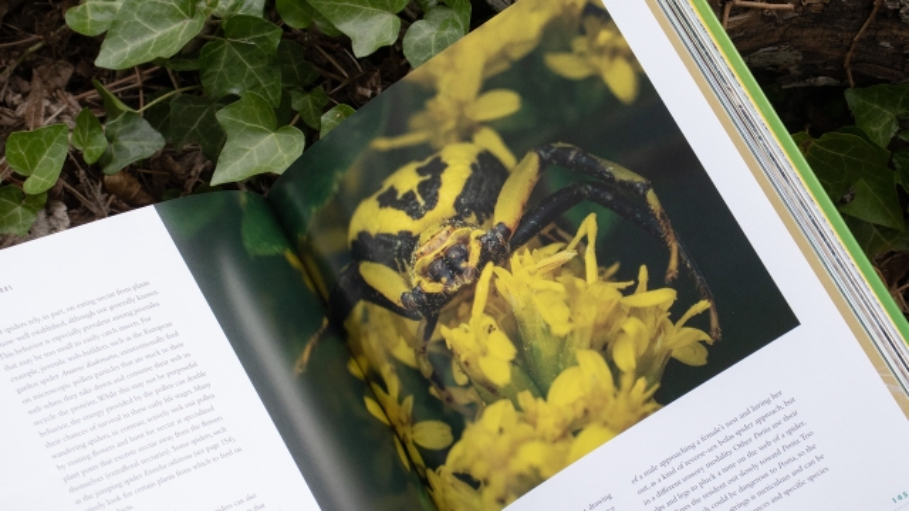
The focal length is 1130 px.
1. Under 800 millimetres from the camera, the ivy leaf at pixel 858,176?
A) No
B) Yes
B
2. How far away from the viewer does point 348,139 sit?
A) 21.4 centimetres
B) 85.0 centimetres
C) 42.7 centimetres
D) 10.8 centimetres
C
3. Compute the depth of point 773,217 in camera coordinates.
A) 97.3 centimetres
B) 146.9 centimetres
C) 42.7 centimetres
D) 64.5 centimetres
C
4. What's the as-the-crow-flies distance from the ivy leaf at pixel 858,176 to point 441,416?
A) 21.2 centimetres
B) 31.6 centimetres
A
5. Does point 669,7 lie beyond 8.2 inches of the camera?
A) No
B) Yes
B
